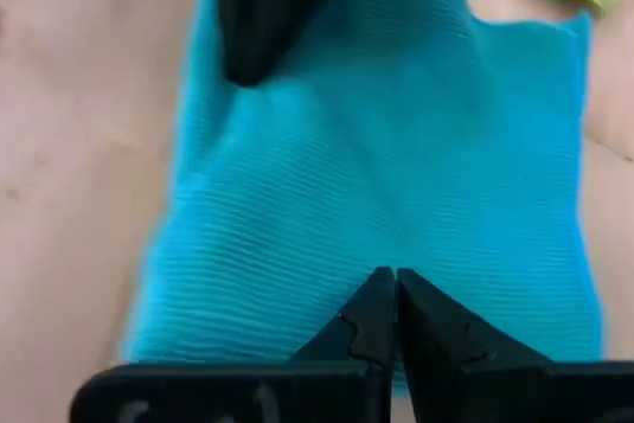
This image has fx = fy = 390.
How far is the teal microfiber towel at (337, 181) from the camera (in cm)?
14.6
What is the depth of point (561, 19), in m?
0.187
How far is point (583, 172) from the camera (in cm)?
16.8
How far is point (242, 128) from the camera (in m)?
0.124
